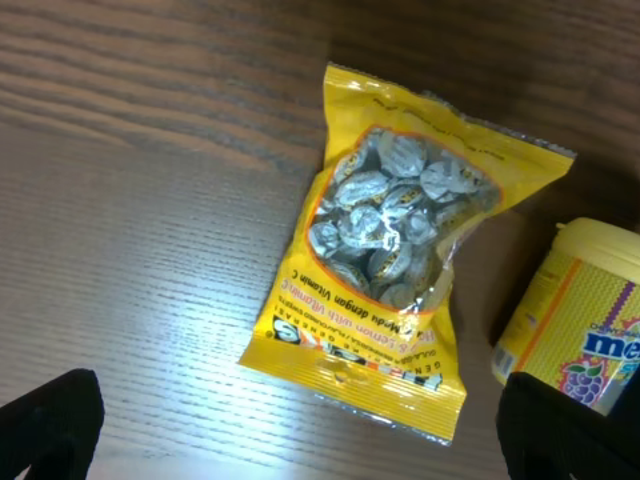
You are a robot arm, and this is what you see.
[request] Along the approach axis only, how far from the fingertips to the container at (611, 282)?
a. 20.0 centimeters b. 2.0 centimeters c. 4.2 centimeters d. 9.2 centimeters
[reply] d
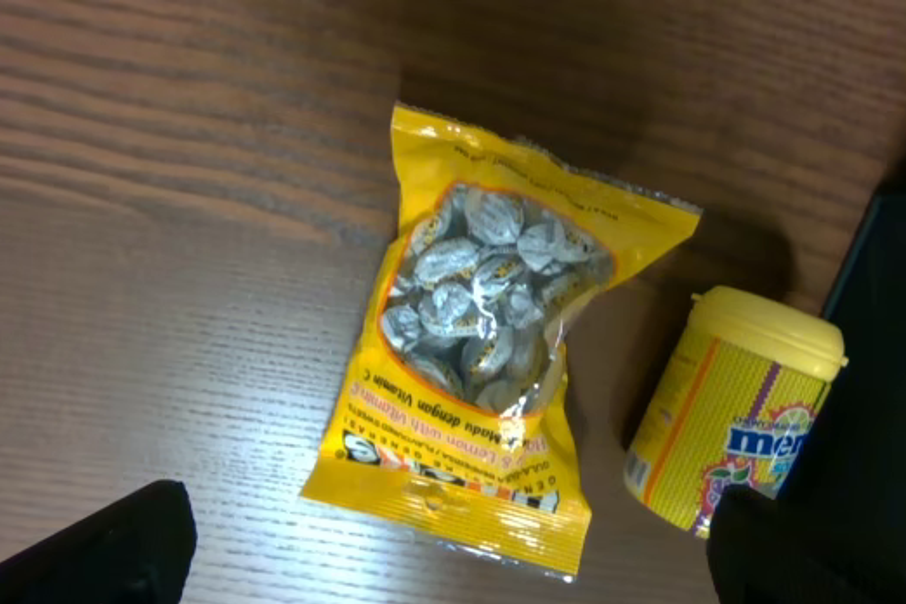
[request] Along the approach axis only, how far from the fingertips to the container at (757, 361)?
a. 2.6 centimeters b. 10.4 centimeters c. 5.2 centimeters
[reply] b
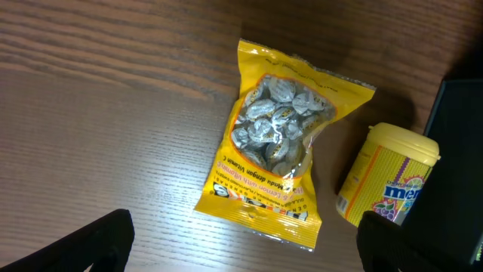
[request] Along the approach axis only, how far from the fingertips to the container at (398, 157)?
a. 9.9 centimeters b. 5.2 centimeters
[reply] a
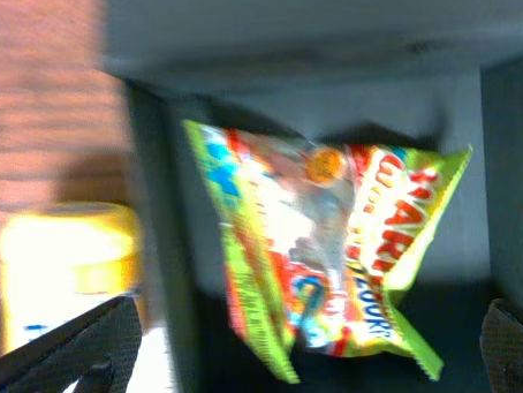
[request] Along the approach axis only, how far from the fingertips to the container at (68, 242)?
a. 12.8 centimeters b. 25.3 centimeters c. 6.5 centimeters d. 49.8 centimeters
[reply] c
